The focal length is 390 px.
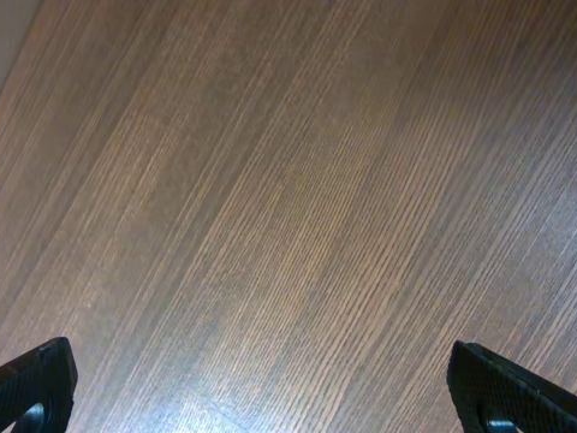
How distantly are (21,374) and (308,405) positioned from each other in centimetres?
22.9

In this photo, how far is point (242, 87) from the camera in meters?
0.303

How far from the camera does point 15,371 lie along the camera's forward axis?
7.1 cm

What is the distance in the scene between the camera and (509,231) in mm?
253

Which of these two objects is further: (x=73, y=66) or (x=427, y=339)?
(x=73, y=66)

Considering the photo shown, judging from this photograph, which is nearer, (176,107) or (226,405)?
(226,405)

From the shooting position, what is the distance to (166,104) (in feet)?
1.036

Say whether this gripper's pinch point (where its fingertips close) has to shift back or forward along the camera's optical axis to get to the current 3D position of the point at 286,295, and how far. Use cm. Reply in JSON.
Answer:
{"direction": "forward", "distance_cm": 18.4}

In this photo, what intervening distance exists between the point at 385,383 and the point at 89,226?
25.9cm

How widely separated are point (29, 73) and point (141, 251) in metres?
0.207

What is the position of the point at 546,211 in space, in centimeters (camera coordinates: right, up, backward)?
(16.2, 0.3, -25.0)

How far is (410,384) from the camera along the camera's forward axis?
256 millimetres

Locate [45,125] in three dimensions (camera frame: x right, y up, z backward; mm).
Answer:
(-219, 82, -339)

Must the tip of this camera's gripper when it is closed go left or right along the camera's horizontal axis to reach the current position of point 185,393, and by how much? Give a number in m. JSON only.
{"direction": "left", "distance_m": 0.072}

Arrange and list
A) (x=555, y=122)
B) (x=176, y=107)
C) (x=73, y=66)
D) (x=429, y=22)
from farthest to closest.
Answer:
(x=73, y=66), (x=176, y=107), (x=429, y=22), (x=555, y=122)

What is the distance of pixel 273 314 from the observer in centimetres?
27.9

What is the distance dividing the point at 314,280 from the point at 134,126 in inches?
7.68

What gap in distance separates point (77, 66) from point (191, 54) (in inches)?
4.40

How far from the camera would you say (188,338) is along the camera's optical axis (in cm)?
29.1

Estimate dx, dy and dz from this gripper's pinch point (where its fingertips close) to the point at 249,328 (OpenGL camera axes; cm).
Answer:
(-2.4, -4.7, -18.7)

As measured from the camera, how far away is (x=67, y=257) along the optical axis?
1.051ft

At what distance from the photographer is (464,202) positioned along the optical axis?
0.854 ft

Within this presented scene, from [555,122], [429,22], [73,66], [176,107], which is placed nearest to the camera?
[555,122]

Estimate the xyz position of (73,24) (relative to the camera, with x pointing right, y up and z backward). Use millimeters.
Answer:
(-196, 175, -345)

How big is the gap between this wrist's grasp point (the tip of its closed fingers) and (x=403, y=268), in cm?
18.7

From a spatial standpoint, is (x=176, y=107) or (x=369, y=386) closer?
(x=369, y=386)

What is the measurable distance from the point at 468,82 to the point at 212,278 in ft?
0.746
